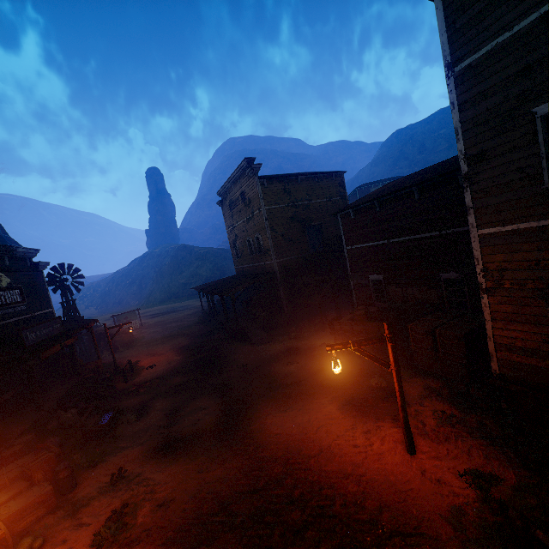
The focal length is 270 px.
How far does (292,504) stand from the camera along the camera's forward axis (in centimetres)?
617

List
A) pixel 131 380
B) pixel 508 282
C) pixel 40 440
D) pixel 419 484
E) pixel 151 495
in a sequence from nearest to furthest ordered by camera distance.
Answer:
pixel 419 484 < pixel 508 282 < pixel 151 495 < pixel 40 440 < pixel 131 380

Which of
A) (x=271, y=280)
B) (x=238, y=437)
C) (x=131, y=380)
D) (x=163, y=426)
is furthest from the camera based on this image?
(x=271, y=280)

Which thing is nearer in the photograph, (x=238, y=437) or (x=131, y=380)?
(x=238, y=437)

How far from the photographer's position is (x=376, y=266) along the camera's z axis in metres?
14.3

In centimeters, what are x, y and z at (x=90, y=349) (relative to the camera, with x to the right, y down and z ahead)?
(-1530, 624, 2283)

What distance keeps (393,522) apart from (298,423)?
13.0ft

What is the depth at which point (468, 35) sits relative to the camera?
6.34 metres

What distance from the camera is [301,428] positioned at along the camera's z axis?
871cm

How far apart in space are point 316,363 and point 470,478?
768cm

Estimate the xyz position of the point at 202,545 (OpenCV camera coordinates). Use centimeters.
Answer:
(-149, 562, 570)

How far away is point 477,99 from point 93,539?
44.6 ft

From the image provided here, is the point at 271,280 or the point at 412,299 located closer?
the point at 412,299

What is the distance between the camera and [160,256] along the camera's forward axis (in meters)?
76.9

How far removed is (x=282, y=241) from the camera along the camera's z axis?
68.2ft

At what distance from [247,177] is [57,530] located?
20405 millimetres

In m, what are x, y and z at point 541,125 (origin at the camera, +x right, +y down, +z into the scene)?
(5.42, -3.02, 5.57)

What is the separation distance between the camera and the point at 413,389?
9516mm

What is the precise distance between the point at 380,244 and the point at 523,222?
24.7ft

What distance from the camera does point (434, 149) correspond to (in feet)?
243

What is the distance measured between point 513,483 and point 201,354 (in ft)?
52.8

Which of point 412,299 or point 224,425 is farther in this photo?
point 412,299

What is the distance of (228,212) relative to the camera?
27312mm
